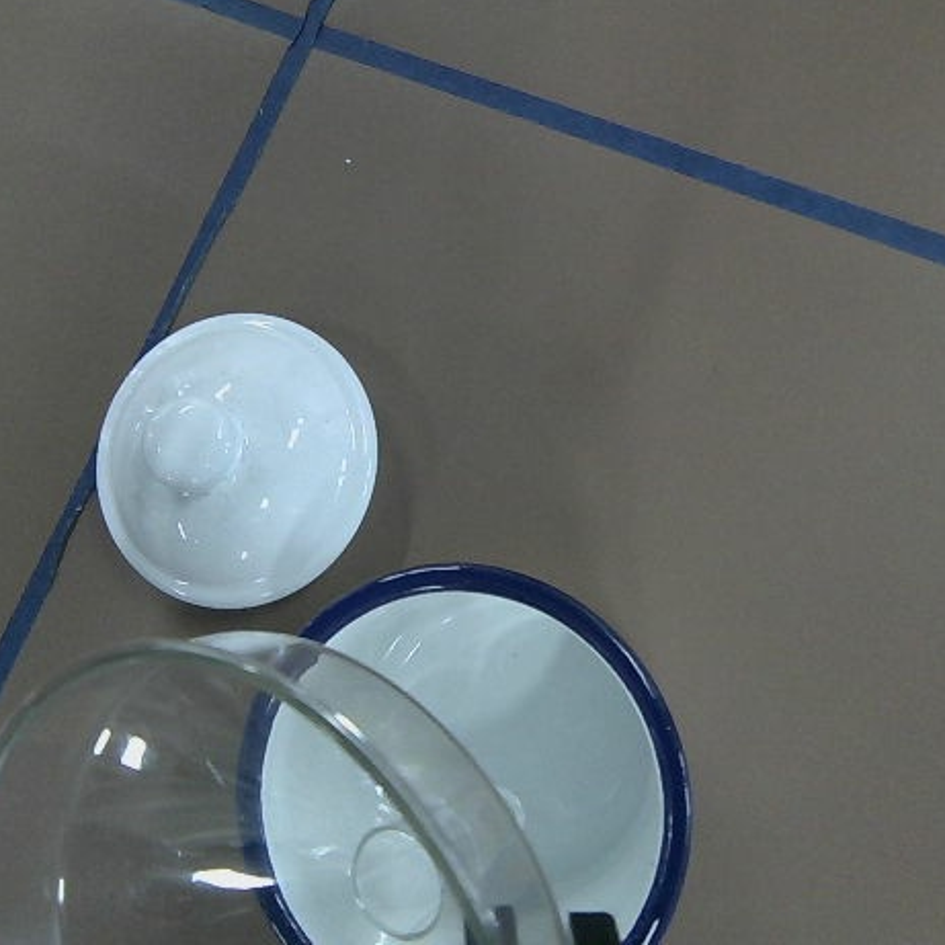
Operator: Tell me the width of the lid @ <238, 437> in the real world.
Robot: About 10.1 centimeters across.
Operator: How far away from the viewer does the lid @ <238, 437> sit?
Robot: I'd estimate 31.9 centimeters.
